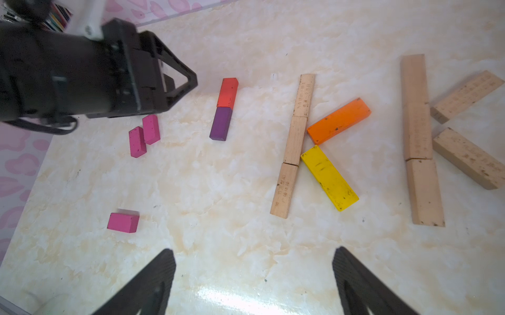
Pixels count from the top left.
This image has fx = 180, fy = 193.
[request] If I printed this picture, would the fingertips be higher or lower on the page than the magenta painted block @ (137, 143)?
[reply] lower
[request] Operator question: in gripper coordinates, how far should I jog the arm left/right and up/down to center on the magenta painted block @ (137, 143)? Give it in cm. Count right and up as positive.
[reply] [-24.7, -5.7]
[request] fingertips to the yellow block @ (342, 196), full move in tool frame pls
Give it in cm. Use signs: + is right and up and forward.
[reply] [+12.4, -6.3, +13.3]
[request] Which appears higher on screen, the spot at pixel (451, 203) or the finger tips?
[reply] the spot at pixel (451, 203)
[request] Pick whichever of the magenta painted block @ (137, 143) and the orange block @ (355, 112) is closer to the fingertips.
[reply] orange block
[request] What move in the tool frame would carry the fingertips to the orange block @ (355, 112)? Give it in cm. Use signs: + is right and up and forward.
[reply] [+15.5, +2.7, +20.5]
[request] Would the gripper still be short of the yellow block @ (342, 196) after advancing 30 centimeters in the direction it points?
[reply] nope
